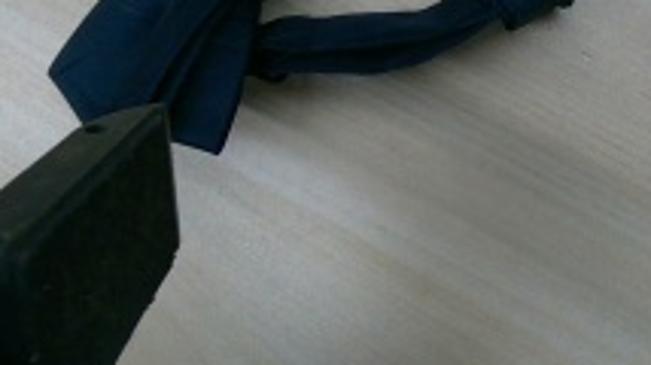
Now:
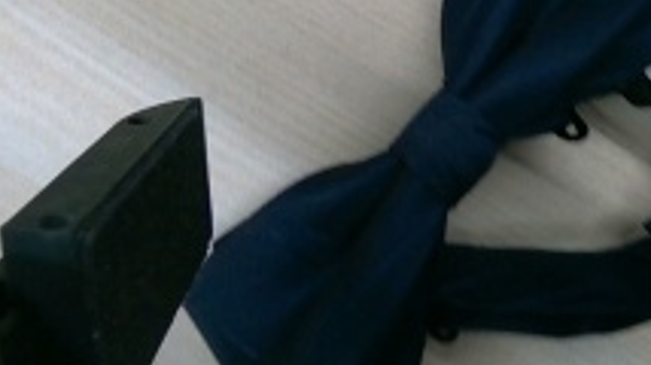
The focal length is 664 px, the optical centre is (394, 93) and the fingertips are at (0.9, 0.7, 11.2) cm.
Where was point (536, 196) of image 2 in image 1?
out of view
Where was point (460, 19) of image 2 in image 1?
out of view
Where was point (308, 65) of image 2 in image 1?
out of view
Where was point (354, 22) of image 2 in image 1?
out of view
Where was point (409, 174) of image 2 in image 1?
out of view
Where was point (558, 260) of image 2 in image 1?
[378, 17]
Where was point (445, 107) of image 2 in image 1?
out of view
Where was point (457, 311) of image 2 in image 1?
[277, 53]
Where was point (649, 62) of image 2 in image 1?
out of view
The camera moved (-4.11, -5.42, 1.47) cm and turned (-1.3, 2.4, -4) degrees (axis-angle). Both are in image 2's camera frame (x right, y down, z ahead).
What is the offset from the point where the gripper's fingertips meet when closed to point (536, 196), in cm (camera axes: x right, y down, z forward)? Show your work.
In image 1: out of view, so can't triangulate
Depth ≈ 14.2 cm
Right of the camera = (x - centre x) × depth / focal length = (536 - 394) × 14.2 / 664 = 3.0 cm
Down from the camera = (y - centre y) × depth / focal length = (196 - 93) × 14.2 / 664 = 2.2 cm
From the fingertips = (right, down, depth) - fingertips = (3.0, 2.2, 14.2) - (0.9, 0.7, 11.2) = (2.1, 1.5, 3.0) cm
Would the fingertips close on that exact spot? no
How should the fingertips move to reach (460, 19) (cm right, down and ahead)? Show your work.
In image 1: out of view, so can't triangulate
Depth ≈ 12.8 cm
Right of the camera = (x - centre x) × depth / focal length = (460 - 394) × 12.8 / 664 = 1.3 cm
Down from the camera = (y - centre y) × depth / focal length = (19 - 93) × 12.8 / 664 = -1.4 cm
From the fingertips = (right, down, depth) - fingertips = (1.3, -1.4, 12.8) - (0.9, 0.7, 11.2) = (0.4, -2.1, 1.6) cm
Would the fingertips close on that exact spot? no
